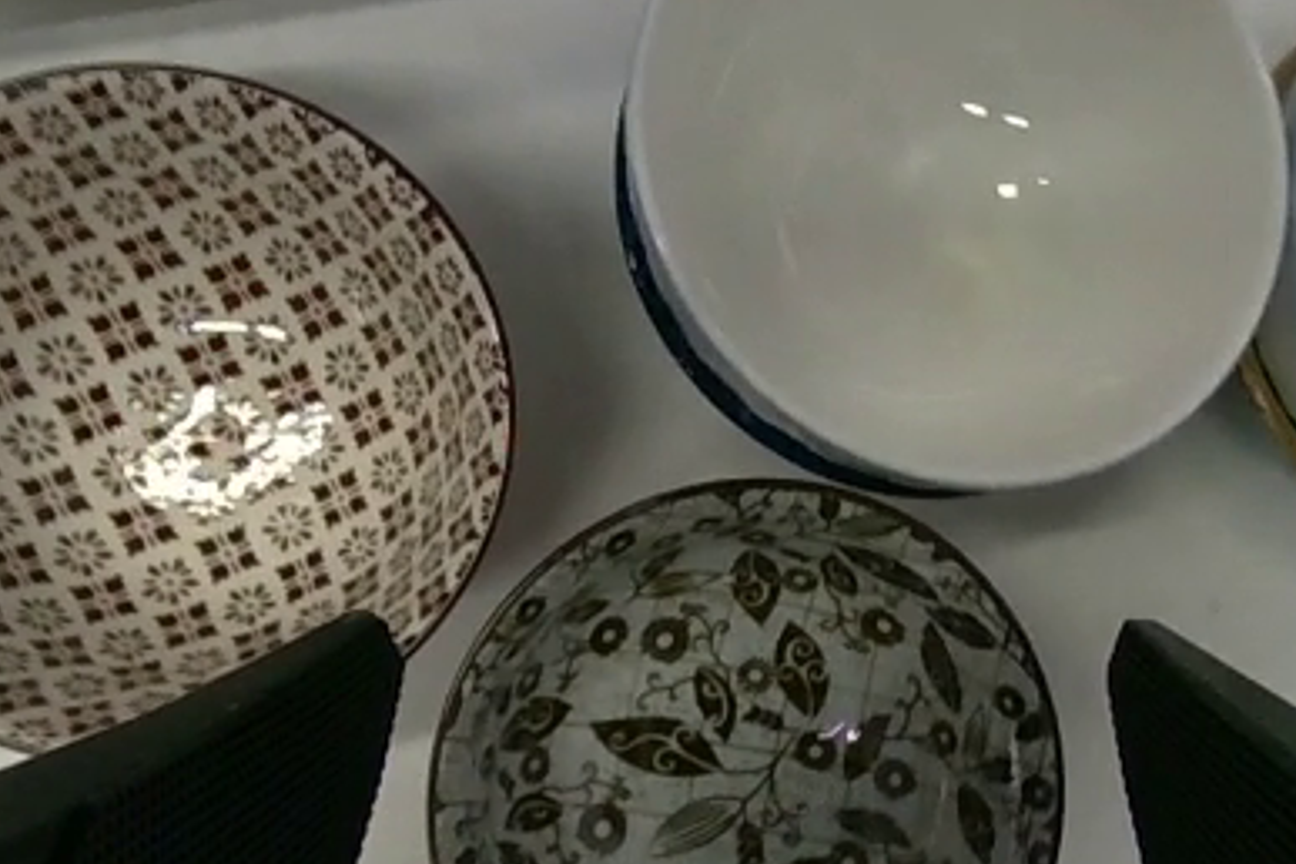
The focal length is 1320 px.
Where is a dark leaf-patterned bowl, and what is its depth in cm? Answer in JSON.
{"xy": [748, 765], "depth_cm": 28.8}
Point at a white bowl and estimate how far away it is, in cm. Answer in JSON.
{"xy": [956, 152], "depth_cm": 27.2}
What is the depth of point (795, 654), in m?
0.286
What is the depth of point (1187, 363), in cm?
23.3
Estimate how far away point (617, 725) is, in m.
0.279
